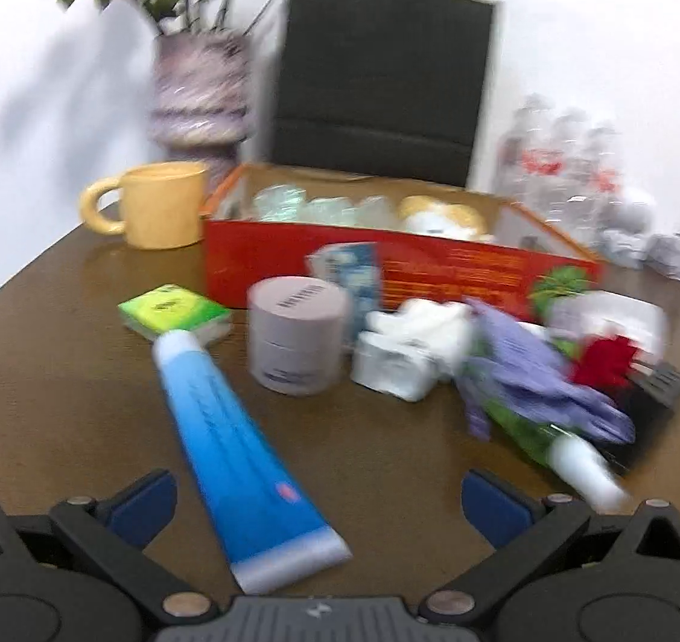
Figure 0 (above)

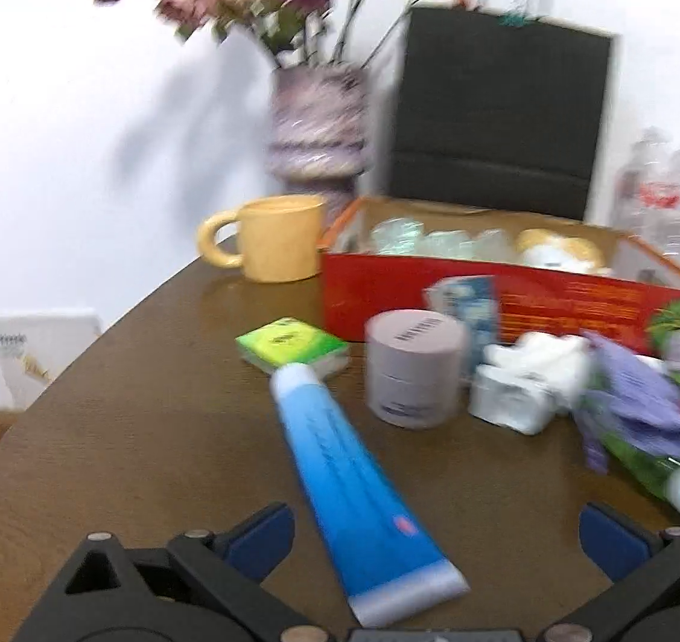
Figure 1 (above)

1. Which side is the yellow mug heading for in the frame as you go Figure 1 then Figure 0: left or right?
left
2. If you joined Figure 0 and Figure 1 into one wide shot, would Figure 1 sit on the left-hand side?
yes
